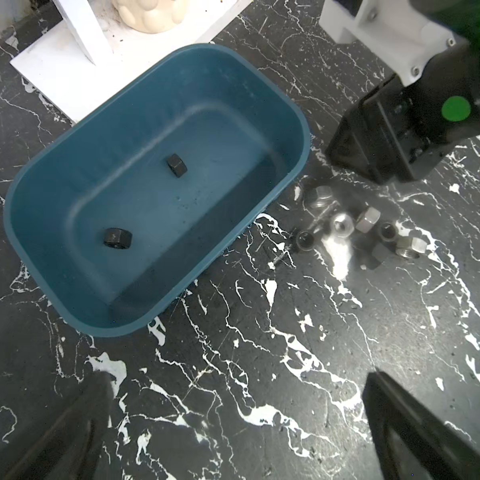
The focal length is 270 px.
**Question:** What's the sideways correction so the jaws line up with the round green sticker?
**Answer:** 14.3 centimeters to the right, approximately.

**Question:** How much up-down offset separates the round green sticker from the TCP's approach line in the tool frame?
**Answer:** Shift 7.6 centimeters up to line up.

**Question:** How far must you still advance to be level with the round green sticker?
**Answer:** 13.1 centimeters more.

